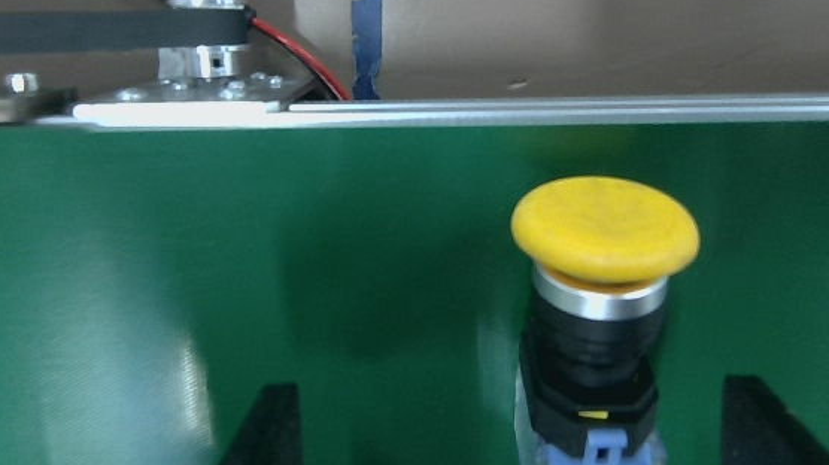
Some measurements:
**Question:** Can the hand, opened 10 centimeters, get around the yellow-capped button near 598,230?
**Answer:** yes

